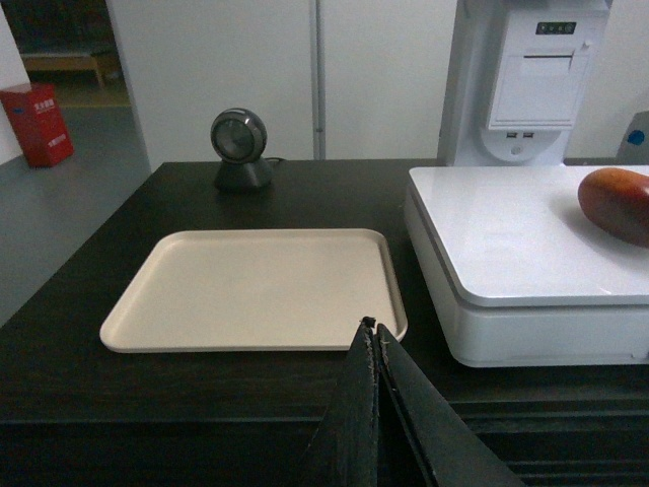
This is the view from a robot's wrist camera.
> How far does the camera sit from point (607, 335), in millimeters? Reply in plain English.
Along the camera's viewing axis, point (607, 335) is 327 mm out.
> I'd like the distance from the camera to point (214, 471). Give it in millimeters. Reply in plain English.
Point (214, 471) has a depth from the camera of 365 mm.
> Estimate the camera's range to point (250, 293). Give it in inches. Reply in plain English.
The camera is separated from point (250, 293) by 18.1 in.
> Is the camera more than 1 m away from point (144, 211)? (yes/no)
No
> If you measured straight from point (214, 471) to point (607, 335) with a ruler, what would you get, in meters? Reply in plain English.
Point (607, 335) lies at a distance from point (214, 471) of about 0.356 m.
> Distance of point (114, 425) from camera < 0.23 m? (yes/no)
No
